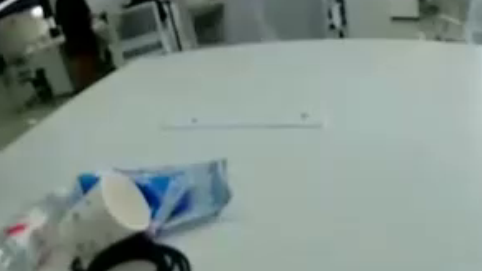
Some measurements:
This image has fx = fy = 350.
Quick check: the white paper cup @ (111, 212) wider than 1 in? Yes.
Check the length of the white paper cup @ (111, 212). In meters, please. 0.095 m.
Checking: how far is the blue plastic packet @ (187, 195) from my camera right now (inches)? Approximately 16.2 in.
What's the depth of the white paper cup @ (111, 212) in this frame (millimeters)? 307 mm from the camera.
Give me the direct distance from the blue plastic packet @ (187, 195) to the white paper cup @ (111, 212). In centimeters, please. It comes to 12.5 cm.
